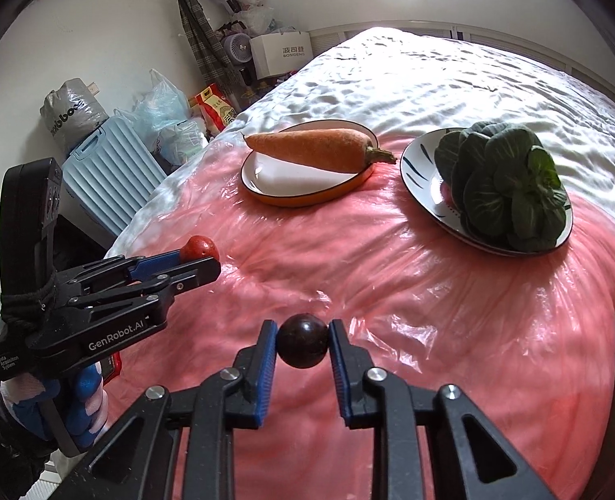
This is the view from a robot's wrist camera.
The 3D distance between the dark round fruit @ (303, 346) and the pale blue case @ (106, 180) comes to 53 inches.
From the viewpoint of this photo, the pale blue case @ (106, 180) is 36 inches away.
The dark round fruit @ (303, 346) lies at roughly 4 inches from the camera.
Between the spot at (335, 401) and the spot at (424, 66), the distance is 27 inches.
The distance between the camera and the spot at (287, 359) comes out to 4 inches.
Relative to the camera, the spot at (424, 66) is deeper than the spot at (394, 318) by 11 inches.
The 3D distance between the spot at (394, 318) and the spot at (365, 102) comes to 14 inches.
